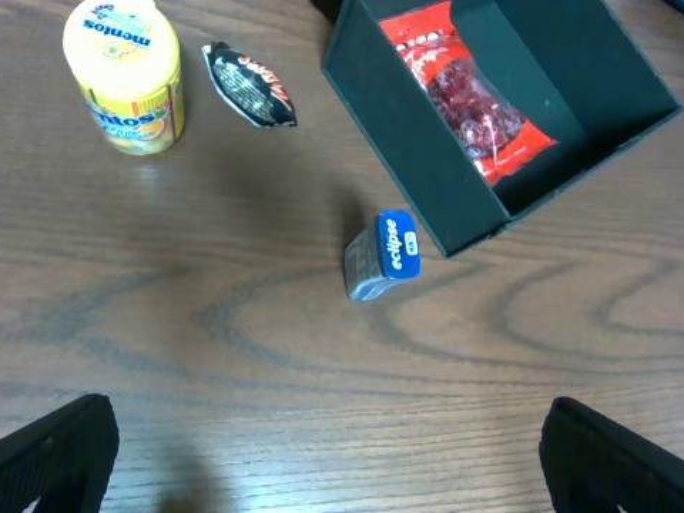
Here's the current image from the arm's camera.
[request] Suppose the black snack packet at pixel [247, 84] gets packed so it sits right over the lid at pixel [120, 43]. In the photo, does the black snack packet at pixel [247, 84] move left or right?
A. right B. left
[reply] B.
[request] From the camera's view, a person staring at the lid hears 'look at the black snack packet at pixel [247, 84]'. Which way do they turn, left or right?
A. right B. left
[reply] A.
